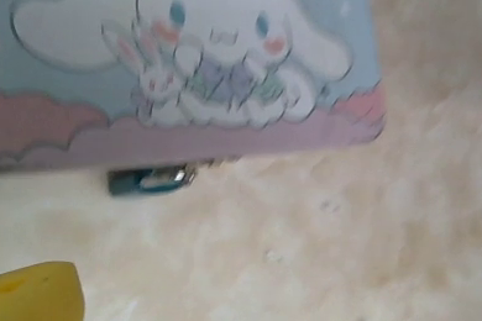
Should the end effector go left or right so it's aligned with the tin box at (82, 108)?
left
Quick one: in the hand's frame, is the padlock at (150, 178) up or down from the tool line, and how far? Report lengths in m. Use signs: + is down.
0.036
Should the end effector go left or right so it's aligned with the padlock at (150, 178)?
left
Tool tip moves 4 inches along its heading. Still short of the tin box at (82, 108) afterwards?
No
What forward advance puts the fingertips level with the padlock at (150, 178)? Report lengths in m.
0.092
